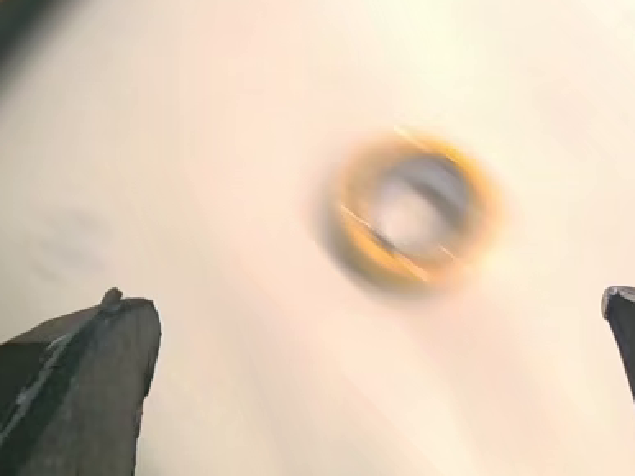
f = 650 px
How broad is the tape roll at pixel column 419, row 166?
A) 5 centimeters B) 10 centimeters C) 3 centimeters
A
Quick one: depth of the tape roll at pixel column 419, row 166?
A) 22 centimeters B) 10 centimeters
A
